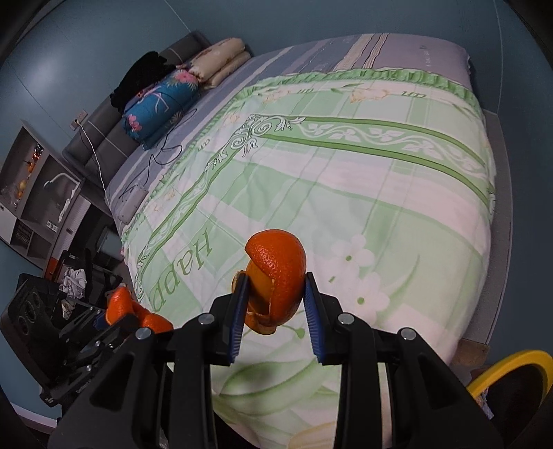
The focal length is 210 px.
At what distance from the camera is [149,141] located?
1.28 metres

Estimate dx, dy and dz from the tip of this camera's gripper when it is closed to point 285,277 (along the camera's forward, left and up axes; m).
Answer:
(-0.022, -0.004, 0.009)

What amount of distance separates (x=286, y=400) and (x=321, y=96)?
703mm

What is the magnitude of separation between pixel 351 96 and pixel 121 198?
1.36 m

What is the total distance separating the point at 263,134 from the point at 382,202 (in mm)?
402

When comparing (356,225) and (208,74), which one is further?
(208,74)

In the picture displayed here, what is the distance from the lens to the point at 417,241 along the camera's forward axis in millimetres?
240

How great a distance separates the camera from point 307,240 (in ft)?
1.12

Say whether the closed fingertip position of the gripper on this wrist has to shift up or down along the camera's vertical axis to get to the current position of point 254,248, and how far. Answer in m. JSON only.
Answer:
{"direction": "up", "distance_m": 0.024}

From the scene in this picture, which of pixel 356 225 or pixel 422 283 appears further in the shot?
pixel 356 225

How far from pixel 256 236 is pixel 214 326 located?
60mm

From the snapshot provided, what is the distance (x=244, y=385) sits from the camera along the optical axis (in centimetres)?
24.8

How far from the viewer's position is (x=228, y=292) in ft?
1.16

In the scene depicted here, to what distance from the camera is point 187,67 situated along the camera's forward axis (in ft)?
4.01

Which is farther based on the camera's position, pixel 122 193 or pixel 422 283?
pixel 122 193

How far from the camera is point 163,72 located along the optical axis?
113.1 cm

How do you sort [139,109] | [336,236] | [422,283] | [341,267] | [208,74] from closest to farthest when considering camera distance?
[422,283] < [341,267] < [336,236] < [139,109] < [208,74]

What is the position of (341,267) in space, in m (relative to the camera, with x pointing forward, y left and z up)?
(0.285, -0.091, -0.060)

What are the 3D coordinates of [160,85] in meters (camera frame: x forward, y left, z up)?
(1.117, 0.831, 1.002)

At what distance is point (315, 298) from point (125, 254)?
32.15 inches

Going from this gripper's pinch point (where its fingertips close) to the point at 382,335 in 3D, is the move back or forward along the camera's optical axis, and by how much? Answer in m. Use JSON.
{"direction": "back", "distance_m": 0.058}

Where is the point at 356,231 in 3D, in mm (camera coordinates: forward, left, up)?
(303, -119, -10)

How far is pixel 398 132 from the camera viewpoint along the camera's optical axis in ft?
1.11

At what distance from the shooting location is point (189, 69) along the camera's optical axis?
4.028 feet

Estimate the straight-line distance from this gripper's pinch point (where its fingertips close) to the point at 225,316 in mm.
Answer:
51

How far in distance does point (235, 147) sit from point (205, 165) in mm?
117

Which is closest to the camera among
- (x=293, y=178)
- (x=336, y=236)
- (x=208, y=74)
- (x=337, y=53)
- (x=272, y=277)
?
(x=272, y=277)
